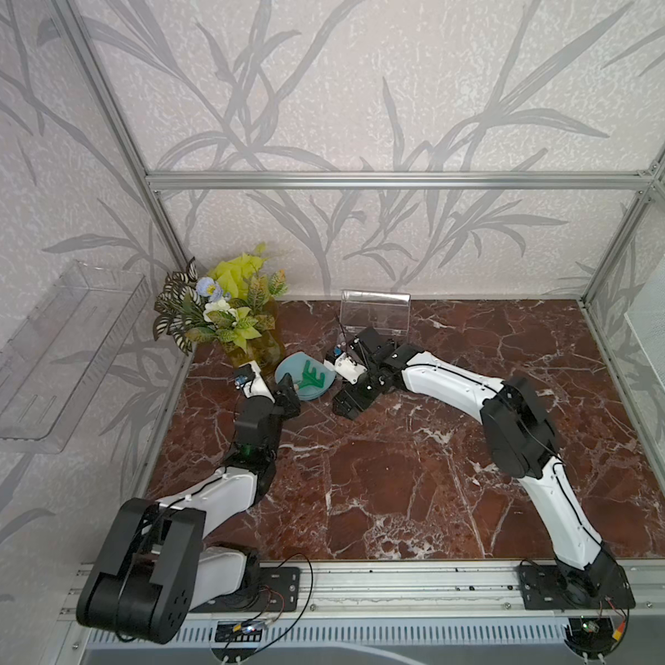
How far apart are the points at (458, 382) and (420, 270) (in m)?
0.620
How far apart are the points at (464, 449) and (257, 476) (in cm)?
48.5
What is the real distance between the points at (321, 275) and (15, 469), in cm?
79.8
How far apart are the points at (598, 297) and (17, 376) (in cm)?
138.2
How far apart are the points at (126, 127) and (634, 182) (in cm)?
114.5
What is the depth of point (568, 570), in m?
0.660
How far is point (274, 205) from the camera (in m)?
1.037
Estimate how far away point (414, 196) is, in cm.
102.1
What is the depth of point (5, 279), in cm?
62.7
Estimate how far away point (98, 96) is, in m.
0.799
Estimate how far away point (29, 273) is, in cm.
67.2
